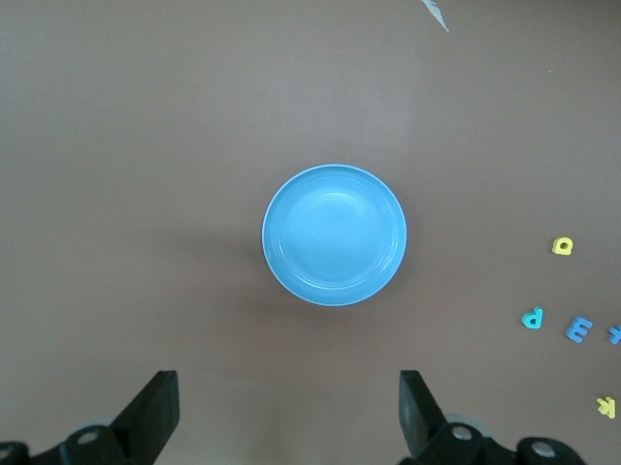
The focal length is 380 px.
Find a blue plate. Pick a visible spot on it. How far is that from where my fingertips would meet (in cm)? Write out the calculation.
Where the fingertips would meet: pixel (289, 378), depth ≈ 16.4 cm
Blue plate: pixel (335, 222), depth ≈ 52.7 cm
Ahead = object depth − fingertip depth = 52.7 − 16.4 = 36.3 cm
Right of the fingertips ≈ 4.1 cm
Down from the fingertips ≈ -8.2 cm
Total distance = √(ahead² + right² + down²) = √(36.3² + 4.1² + (-8.2)²) = 37.4 cm
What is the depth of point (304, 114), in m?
0.505
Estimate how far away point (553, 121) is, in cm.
50.8
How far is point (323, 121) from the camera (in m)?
0.507
